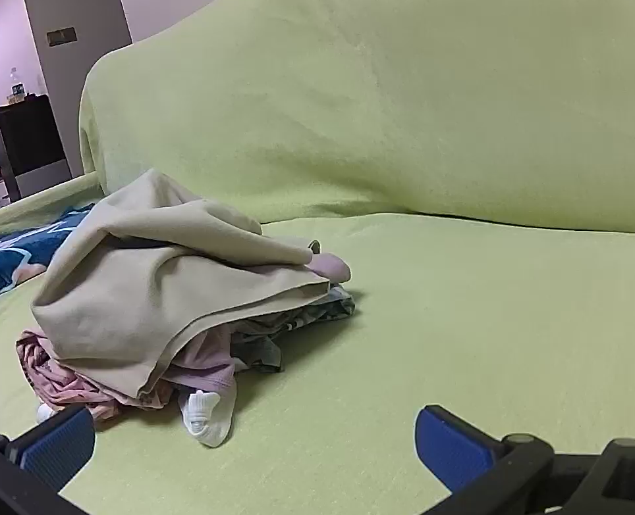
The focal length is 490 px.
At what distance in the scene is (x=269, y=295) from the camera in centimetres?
36.4

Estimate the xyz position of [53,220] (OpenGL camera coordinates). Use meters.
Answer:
(-0.729, 0.119, -1.227)

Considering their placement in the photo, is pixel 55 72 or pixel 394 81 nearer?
pixel 394 81

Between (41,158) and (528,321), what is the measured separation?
7.875 feet

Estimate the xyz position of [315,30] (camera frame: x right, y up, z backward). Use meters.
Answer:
(0.004, 0.365, -0.732)

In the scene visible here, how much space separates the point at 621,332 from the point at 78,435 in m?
0.373

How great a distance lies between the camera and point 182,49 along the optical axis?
37.14 inches

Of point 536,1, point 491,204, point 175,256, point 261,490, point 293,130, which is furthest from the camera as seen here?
point 293,130

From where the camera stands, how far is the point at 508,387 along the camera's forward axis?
30.5 cm

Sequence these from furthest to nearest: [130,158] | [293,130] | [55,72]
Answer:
[55,72] > [130,158] > [293,130]

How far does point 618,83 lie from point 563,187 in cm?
15.0

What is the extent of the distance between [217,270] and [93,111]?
3.521 ft

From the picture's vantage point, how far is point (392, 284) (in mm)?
513

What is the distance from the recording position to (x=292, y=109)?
810 mm

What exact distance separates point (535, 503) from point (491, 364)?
10.72 inches

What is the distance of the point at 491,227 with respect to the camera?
61.7 cm

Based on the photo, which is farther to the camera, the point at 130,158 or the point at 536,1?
the point at 130,158

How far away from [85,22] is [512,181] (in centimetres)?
253.7

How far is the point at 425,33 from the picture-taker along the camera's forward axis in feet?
1.972

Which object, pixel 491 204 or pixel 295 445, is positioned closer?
pixel 295 445

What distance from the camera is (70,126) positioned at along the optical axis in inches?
86.64

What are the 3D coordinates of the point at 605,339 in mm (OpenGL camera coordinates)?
(222, -56, -327)

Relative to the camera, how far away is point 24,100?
214.1 cm
